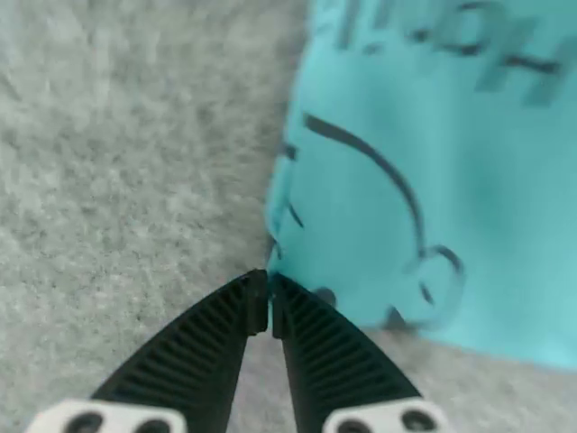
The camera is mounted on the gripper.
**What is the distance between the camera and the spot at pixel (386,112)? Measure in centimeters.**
Depth: 11.2cm.

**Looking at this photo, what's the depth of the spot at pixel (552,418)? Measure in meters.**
About 0.172m from the camera.

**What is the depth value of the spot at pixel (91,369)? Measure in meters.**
Estimated at 0.171m.

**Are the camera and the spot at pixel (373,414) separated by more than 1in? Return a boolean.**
true

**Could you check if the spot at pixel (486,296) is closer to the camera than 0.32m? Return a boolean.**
true

